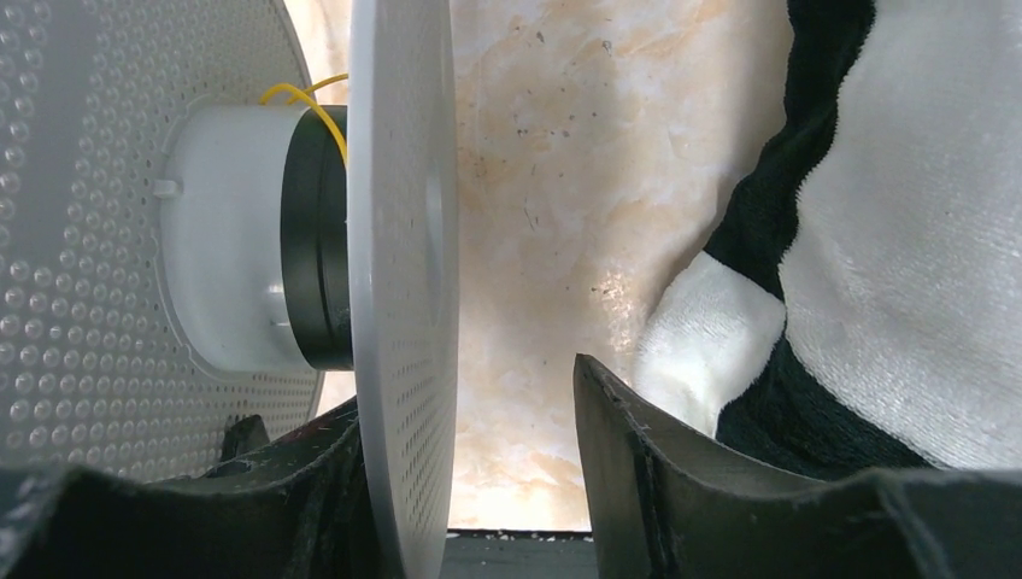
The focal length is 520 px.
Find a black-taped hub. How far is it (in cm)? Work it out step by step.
Position in the image: (313, 193)
Endpoints: (309, 111), (319, 369)
Size in the image = √((319 − 309)² + (369 − 111)²) = 258 px
Physical size ≈ 6.7 cm
Depth = focal length × physical size ÷ size in the image = 520 × 6.7 ÷ 258 = 13.5 cm
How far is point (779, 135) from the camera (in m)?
0.196
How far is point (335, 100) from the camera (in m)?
0.265
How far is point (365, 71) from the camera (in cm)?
6.5
